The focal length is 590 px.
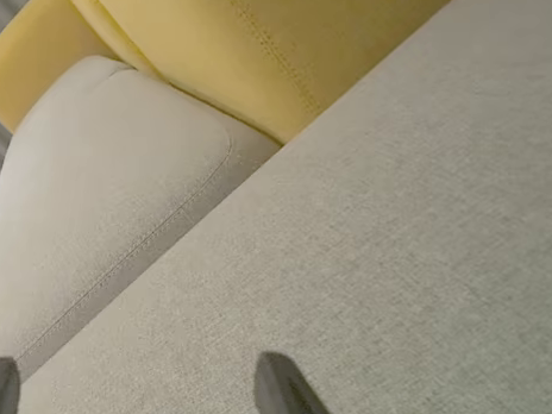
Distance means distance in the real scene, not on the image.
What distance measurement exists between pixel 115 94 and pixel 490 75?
3.354ft

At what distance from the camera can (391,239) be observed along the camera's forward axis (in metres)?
0.273

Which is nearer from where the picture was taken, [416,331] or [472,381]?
[472,381]

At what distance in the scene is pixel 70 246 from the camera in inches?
26.41

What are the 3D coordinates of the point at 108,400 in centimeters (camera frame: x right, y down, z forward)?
(-9.1, 10.7, 30.9)

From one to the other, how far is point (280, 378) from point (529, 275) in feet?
0.477

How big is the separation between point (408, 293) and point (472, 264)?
0.024m

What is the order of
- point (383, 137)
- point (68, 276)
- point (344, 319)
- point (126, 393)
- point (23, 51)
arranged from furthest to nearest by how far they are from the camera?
point (23, 51) → point (68, 276) → point (383, 137) → point (126, 393) → point (344, 319)

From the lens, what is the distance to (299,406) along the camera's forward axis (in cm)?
9.3

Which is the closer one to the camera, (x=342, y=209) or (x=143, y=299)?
(x=342, y=209)

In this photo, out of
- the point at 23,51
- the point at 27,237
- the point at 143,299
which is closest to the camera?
the point at 143,299

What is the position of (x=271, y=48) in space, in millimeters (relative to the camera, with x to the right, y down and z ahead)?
(-8, -138, 570)

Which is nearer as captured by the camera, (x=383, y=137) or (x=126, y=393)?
(x=126, y=393)

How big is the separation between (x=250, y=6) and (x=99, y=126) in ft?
2.007

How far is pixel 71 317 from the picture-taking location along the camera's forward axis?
60.8 centimetres

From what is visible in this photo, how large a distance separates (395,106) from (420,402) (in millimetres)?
209

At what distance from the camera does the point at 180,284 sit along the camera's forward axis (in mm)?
368

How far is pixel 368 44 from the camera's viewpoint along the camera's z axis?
572mm

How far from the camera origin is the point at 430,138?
0.319 meters

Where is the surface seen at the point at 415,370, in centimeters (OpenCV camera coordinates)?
(4.8, 5.7, 21.2)

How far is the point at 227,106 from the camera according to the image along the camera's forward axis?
81.8 cm

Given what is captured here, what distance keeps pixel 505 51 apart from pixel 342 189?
100mm

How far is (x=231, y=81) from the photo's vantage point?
2.230ft
